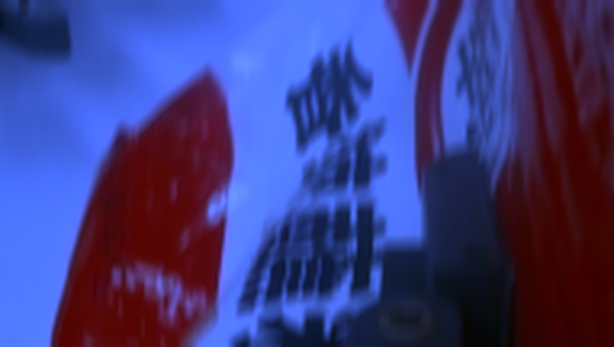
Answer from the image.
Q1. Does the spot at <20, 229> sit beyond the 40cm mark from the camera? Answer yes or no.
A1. No.

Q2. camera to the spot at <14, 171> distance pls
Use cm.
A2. I'd say 26.3cm.

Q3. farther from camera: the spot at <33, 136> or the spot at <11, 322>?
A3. The spot at <33, 136> is further.

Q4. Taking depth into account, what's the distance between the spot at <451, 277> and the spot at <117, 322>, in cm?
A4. Somewhere around 12.1cm.

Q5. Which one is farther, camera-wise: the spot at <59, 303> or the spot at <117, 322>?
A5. The more distant is the spot at <59, 303>.

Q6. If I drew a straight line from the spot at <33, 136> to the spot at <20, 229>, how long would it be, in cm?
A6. 4.6cm or so.

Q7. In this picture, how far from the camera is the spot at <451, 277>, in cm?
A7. It's roughly 7.7cm from the lens.

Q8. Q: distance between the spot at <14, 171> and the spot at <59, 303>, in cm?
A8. Looks like 7.5cm.

